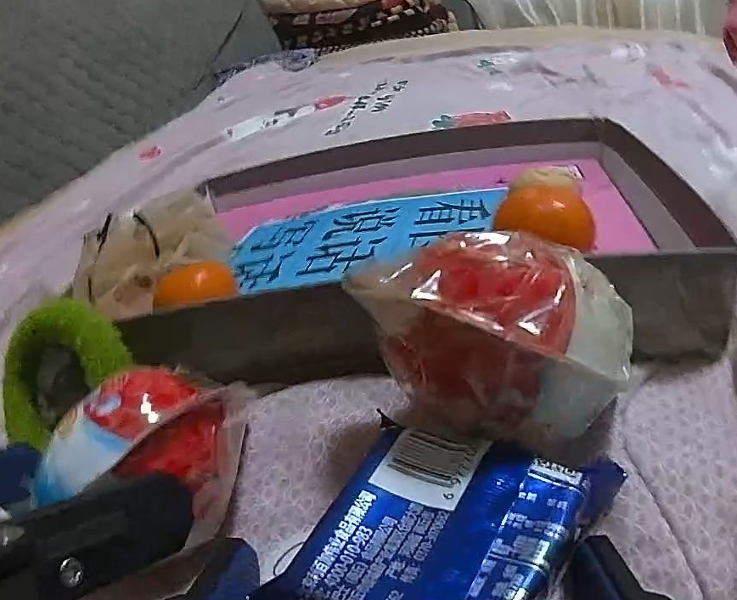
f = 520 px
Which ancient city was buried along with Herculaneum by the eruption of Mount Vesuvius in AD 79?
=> Pompeii was buried along with Herculaneum by that eruption.
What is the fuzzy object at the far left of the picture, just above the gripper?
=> A green fuzzy ring
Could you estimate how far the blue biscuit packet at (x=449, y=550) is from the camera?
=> 9.2 centimetres.
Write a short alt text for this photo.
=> Wrapped red items and a shiny packet lie on a pink patterned fabric beside a shallow box holding orange objects.
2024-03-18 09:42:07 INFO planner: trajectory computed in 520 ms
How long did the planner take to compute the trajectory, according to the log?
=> 520 ms
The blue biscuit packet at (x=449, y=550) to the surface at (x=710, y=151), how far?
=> 36.9 centimetres.
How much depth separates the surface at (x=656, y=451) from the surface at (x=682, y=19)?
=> 201.1 centimetres.
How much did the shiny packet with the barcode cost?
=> The photo doesn't show what the packet cost, so I can't tell.
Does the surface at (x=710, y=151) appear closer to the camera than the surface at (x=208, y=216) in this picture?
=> No.
